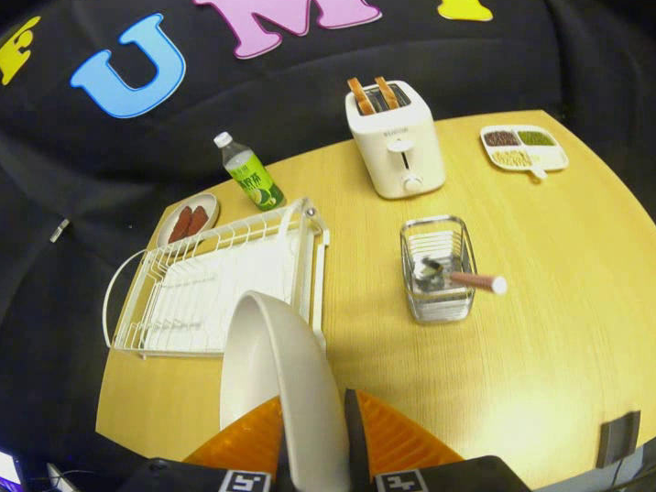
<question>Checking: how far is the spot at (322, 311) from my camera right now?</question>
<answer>39.9 cm, roughly.</answer>
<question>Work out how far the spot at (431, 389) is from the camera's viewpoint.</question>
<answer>It's about 27.1 cm away.</answer>
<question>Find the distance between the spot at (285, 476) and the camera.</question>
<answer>Somewhere near 6.4 cm.</answer>
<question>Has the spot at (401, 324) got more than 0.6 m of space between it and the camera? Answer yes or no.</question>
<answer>No</answer>
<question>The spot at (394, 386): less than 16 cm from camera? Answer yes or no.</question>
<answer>No</answer>
